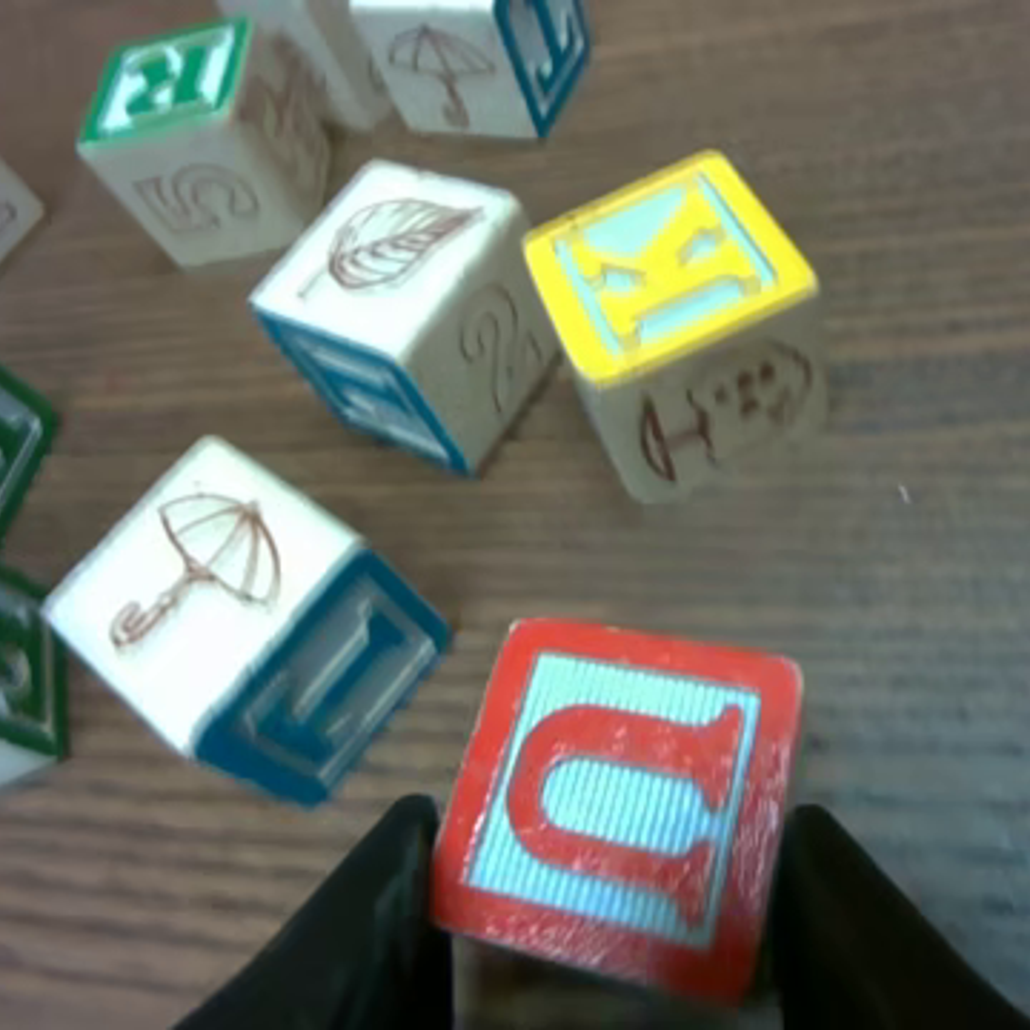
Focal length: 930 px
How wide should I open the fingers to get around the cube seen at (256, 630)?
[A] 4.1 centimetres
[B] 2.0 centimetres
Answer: A
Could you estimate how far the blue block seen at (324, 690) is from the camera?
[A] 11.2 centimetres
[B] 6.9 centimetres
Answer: A
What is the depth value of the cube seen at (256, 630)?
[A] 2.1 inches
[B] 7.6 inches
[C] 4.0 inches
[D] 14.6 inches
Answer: C
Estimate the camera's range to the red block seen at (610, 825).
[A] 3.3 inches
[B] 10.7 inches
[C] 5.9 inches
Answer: A
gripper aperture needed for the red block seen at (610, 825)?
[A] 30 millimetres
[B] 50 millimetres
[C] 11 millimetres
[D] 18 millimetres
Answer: A
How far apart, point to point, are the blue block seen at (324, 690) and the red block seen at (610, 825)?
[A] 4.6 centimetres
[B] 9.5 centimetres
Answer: A
